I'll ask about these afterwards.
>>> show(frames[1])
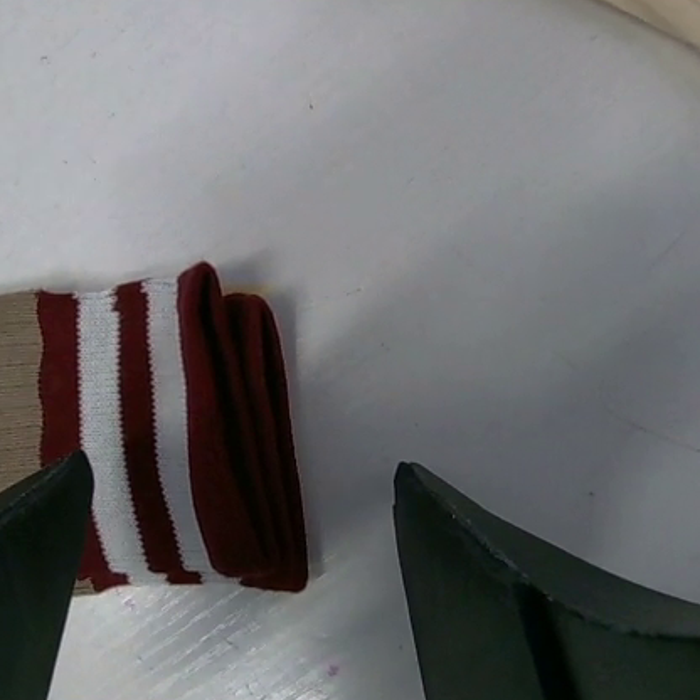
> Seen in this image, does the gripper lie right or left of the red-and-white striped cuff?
Right
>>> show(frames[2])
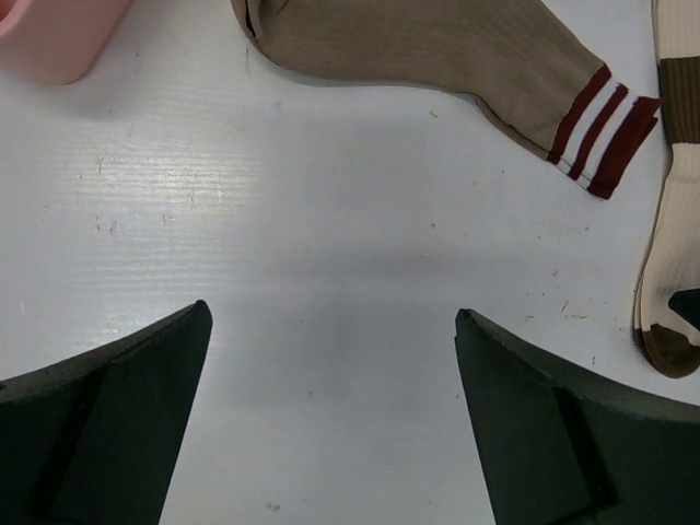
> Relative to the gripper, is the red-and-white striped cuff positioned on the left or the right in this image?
Right
